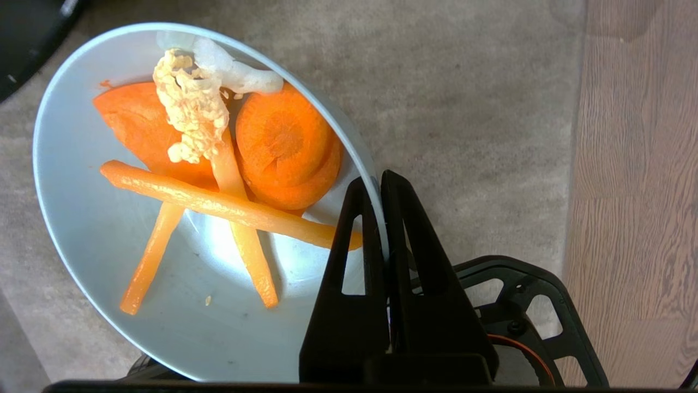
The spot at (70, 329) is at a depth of 34.4 inches.
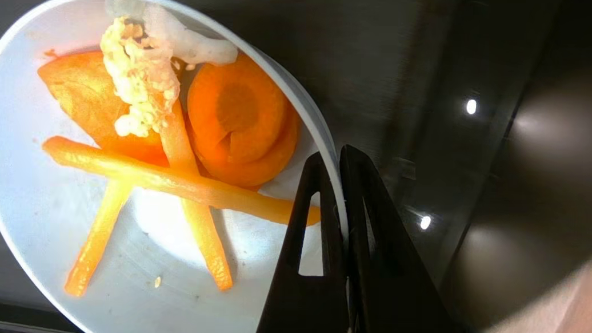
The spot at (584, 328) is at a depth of 27.4 inches.
